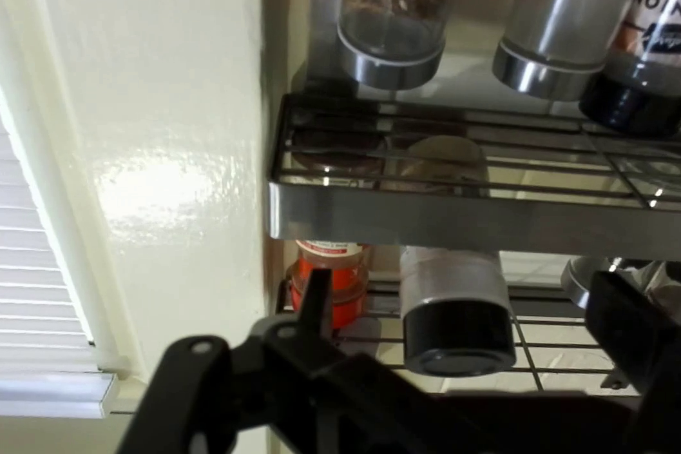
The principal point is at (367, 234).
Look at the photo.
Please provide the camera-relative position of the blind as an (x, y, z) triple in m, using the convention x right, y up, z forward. (-0.333, -0.102, 0.457)
